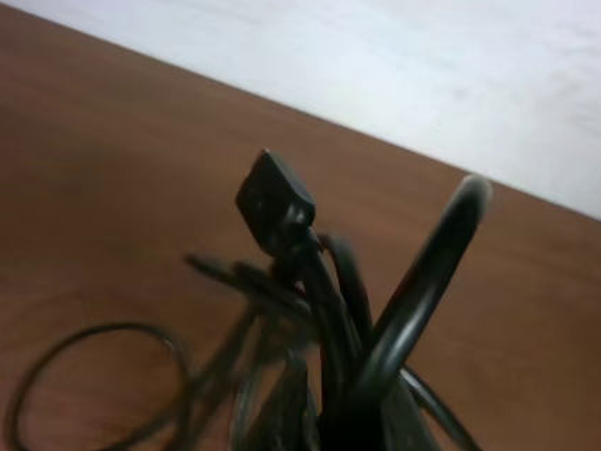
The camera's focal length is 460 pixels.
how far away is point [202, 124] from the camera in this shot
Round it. about 53 cm
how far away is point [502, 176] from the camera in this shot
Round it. about 55 cm
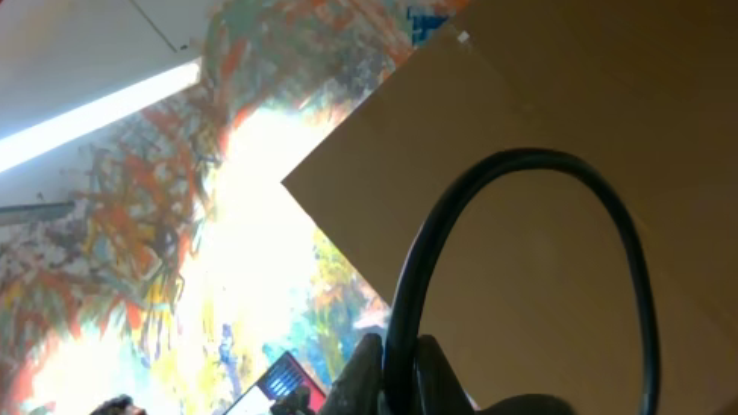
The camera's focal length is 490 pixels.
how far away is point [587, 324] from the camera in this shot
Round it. about 79 cm
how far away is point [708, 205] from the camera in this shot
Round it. about 73 cm
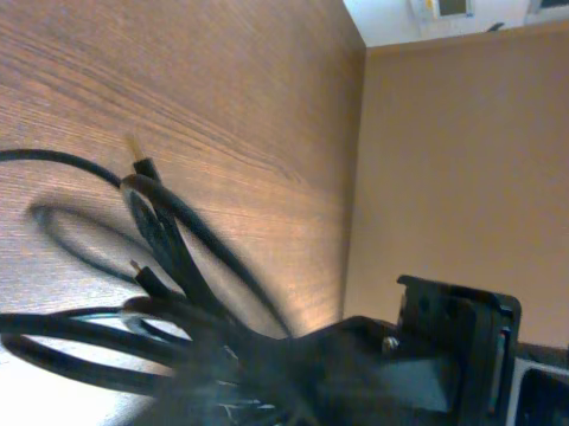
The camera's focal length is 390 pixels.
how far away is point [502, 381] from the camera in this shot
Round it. about 14 cm
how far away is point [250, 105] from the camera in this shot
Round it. about 52 cm
